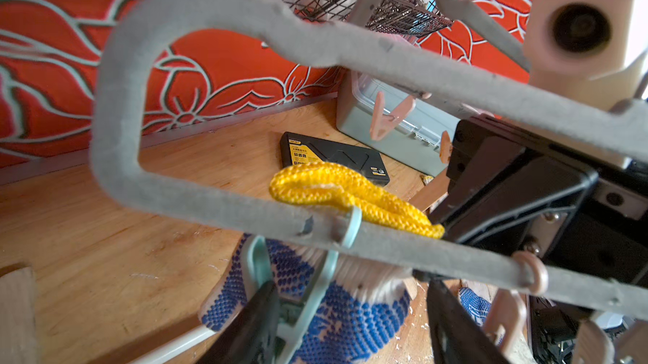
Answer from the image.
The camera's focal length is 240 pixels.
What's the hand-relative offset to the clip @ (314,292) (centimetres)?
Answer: Left by 1.5 centimeters, down by 0.0 centimeters, back by 0.1 centimeters
